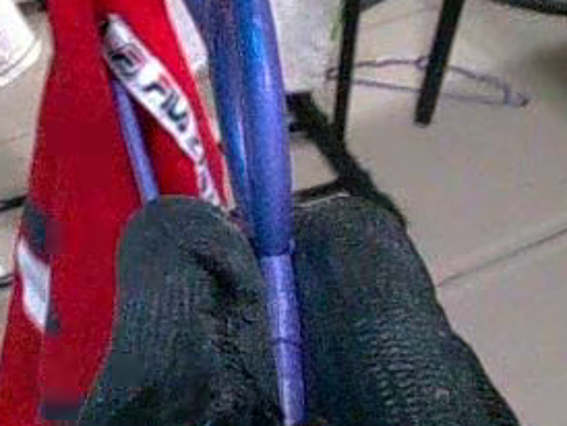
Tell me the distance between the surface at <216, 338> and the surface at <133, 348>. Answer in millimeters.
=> ~7 mm.
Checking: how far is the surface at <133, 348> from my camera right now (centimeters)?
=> ~6.8 cm.
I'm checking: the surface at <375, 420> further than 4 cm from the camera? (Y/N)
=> Y.
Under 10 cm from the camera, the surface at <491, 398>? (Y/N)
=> Y.
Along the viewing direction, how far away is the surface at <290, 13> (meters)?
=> ~0.982 m.
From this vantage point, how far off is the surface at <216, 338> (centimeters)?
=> ~6.8 cm.
